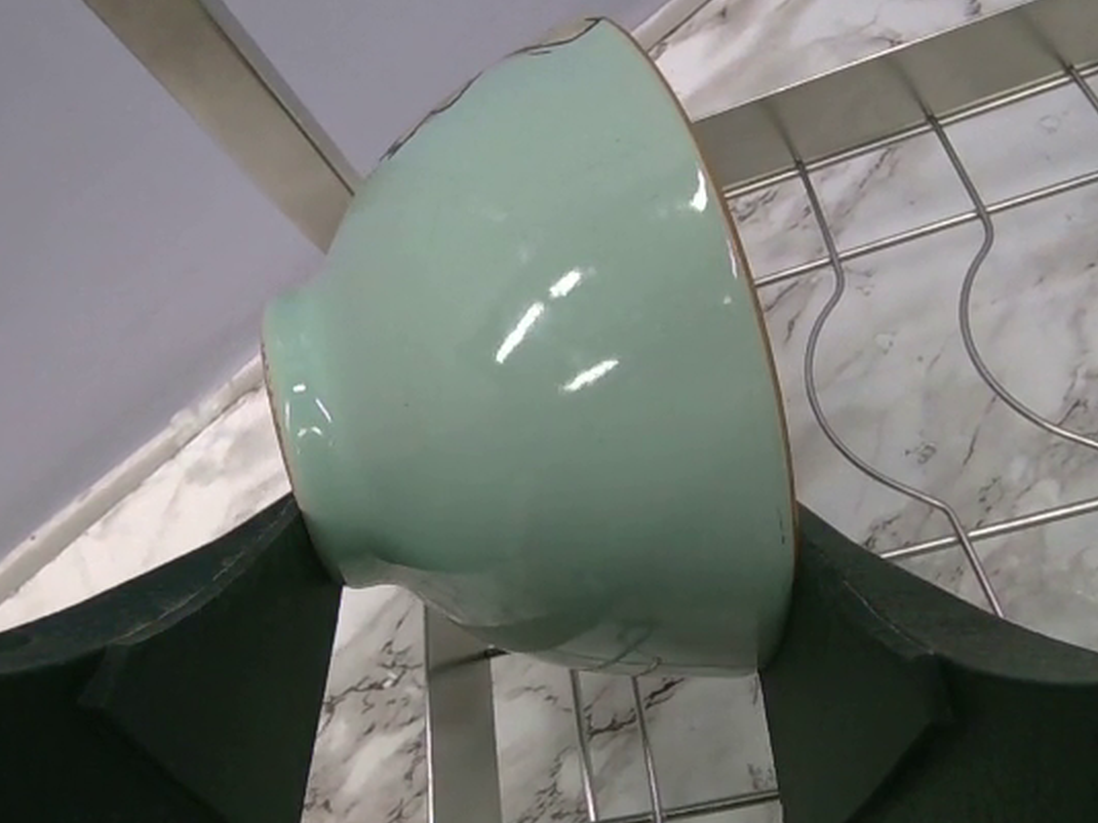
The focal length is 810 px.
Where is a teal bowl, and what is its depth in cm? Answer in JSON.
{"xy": [524, 386], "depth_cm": 9.9}
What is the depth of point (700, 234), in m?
0.095
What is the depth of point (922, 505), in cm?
22.3
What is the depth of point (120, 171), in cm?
29.2
